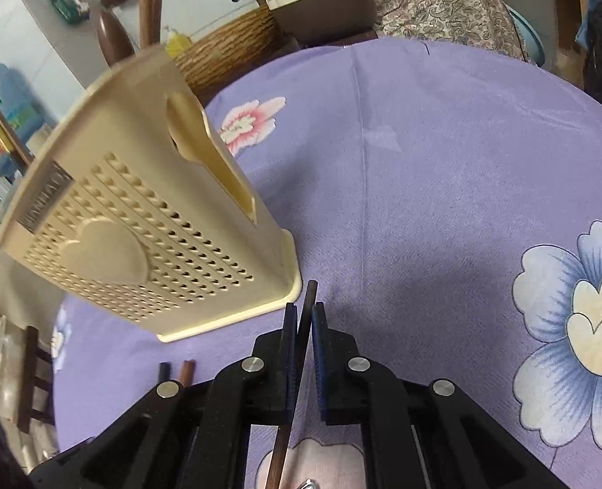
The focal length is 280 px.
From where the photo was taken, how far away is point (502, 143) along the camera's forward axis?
0.166m

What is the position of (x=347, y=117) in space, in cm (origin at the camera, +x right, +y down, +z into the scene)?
(4.7, -13.1, 26.1)

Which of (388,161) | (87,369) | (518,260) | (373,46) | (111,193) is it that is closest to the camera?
(111,193)

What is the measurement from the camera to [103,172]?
0.068 metres

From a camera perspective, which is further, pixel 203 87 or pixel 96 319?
pixel 203 87

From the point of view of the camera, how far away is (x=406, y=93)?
0.245 meters

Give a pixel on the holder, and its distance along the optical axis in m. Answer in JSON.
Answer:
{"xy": [145, 243], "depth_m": 0.097}

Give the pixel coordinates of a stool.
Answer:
(34, 381)

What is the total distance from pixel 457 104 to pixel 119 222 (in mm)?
278

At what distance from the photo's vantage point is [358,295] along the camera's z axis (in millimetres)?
159

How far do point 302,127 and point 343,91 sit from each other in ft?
0.248

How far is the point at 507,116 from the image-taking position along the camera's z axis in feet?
0.579

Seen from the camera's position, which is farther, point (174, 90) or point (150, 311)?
point (150, 311)

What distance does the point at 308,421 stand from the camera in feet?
0.419

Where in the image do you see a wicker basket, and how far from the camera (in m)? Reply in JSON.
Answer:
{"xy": [231, 48], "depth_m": 0.527}

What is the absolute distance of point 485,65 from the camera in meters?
0.223

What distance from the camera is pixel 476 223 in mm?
148

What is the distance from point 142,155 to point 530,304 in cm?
18.6

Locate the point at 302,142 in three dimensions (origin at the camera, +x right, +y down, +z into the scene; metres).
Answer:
(0.002, -0.103, 0.267)

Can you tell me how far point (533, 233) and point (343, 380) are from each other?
0.484ft
